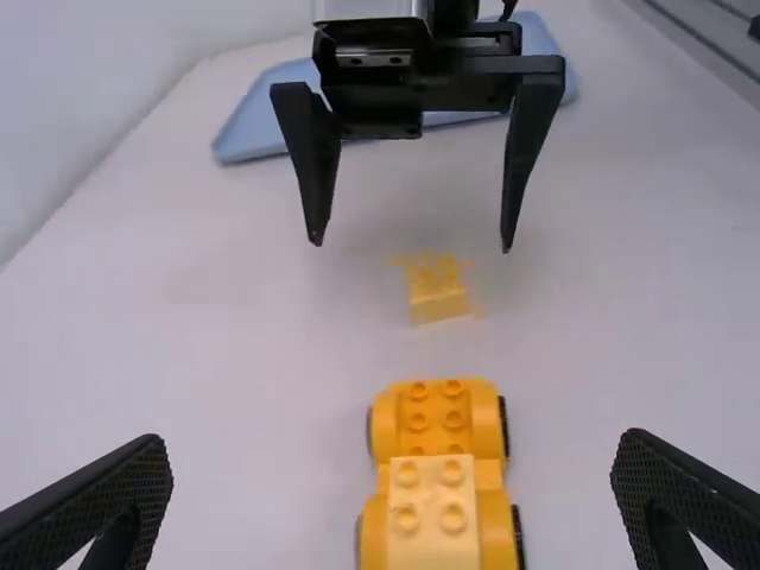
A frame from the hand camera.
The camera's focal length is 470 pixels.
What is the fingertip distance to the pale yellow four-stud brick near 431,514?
8.0 cm
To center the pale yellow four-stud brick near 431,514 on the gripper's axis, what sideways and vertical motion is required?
1.4 cm to the right, 6.8 cm down
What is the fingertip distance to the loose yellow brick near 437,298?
17.5 cm
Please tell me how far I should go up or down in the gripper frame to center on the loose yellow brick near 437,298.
4.9 cm down
